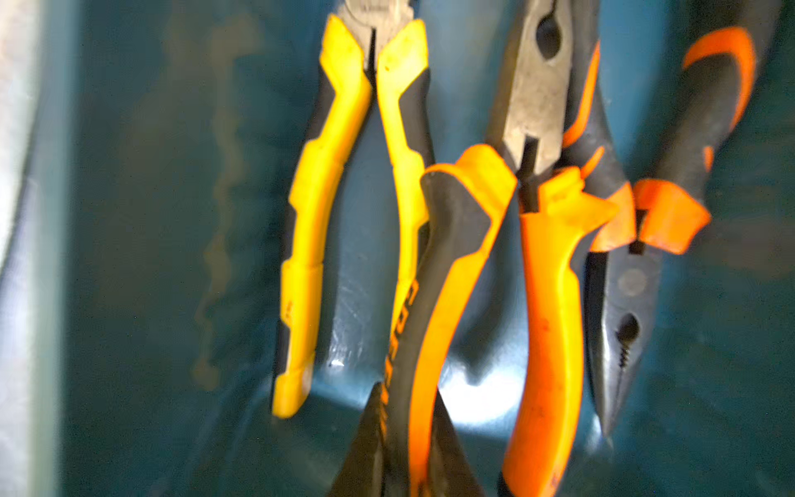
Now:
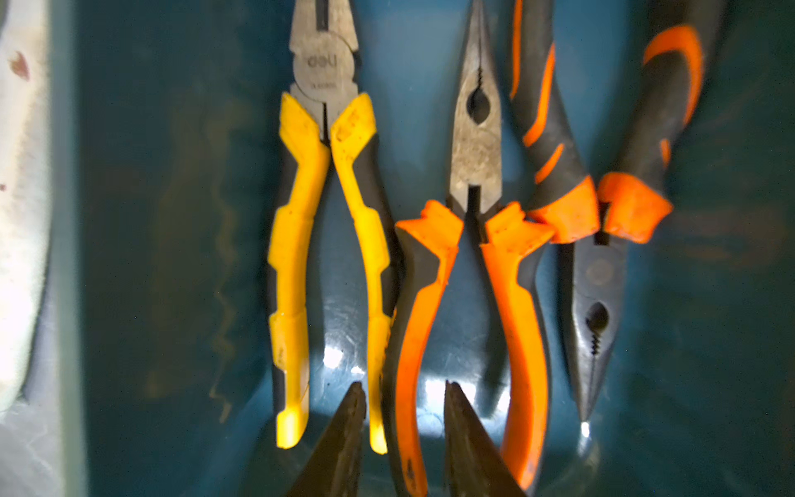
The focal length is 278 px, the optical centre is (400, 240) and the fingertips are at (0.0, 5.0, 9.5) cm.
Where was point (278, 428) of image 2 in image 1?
[276, 393]
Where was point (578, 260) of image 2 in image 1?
[611, 270]
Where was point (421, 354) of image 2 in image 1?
[448, 345]
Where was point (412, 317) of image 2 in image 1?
[443, 295]
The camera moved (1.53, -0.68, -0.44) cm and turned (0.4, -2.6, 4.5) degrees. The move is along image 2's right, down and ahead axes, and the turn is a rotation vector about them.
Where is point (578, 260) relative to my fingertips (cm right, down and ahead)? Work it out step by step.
Match in image 1: (611, 270)
Lens distortion: small
With the camera's turn undone = (611, 270) rotated by (-0.4, 2.6, -4.5) degrees = (634, 255)
Parallax in x = 634 - 578 = 56 px
Pixels from centre = 634 - 400 = 234 px
Depth = (focal length × move right - pixels from centre × move ahead) / parallax = (278 × 1.53 - 234 × (-0.44)) / 56 = (425.34 - (-102.96)) / 56 = 528.3 / 56 = 9.4 cm
Right of the camera = (x - centre x) × depth / focal length = (578 - 400) × 9.4 / 278 = 6.0 cm
Down from the camera = (y - centre y) × depth / focal length = (260 - 240) × 9.4 / 278 = 0.7 cm
From the fingertips = (right, down, depth) - fingertips = (6.0, 0.7, 9.4) - (0.0, 5.0, 9.5) = (6.0, -4.3, -0.1) cm
Between the fingers? no
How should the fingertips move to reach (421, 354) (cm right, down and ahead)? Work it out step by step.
Match in image 1: (448, 345)
Lens distortion: small
With the camera's turn undone = (448, 345) rotated by (-0.4, 2.6, -4.5) degrees = (470, 344)
Parallax in x = 470 - 421 = 49 px
Pixels from centre = 470 - 400 = 70 px
Depth = (focal length × move right - pixels from centre × move ahead) / parallax = (278 × 1.53 - 70 × (-0.44)) / 49 = (425.34 - (-30.8)) / 49 = 456.14 / 49 = 9.3 cm
Right of the camera ≈ 0.7 cm
Down from the camera ≈ 3.6 cm
From the fingertips = (right, down, depth) - fingertips = (0.7, 3.6, 9.3) - (0.0, 5.0, 9.5) = (0.7, -1.4, -0.2) cm
Between the fingers? maybe
